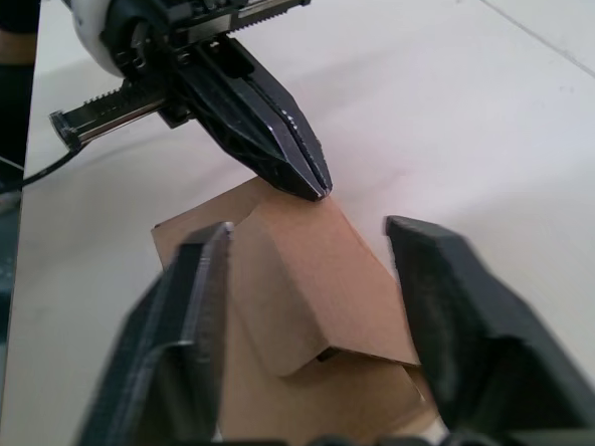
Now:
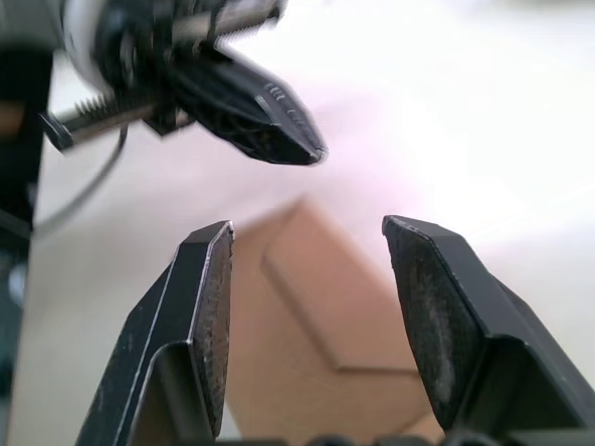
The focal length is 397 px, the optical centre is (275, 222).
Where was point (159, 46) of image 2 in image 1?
moved
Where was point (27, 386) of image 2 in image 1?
[17, 340]
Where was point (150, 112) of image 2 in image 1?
moved
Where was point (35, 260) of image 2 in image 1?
[25, 210]
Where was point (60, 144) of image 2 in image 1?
moved
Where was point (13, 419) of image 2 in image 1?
[4, 371]
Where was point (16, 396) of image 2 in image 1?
[6, 349]
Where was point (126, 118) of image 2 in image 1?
moved
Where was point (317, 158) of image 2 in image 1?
moved
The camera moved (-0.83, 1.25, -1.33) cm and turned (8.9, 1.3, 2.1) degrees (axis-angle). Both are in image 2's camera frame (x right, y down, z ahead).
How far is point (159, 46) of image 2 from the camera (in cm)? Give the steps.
Match in image 1: it moved, so can't triangulate
Depth by eye ≈ 14.4 cm
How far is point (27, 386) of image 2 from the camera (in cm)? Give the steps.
Match in image 1: (17, 340)
Lens distortion: small
With the camera's turn undone = (17, 340) rotated by (-8.9, -1.3, -2.1) degrees = (-7, 424)
Parallax in y = 424 - 386 = 38 px
Pixels from centre = 424 - 222 = 202 px
Depth = (focal length × move down - pixels from centre × move ahead) / parallax = (397 × 1.25 - 202 × (-1.33)) / 38 = (496.25 - (-268.66)) / 38 = 764.91 / 38 = 20.1 cm
